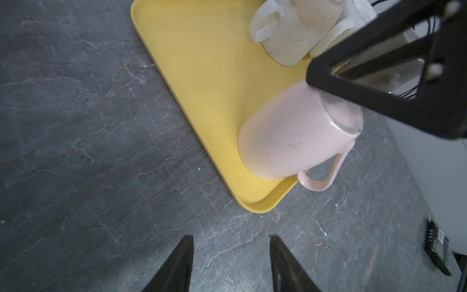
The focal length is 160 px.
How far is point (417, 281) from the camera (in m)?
0.275
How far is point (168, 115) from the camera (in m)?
0.176
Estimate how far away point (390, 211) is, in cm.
29.9
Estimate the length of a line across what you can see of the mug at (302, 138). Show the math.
Physical span ≈ 9.7 cm
Edges: (253, 115), (344, 158)
Apparent span = √((344 - 253)² + (158 - 115)²) = 101 px
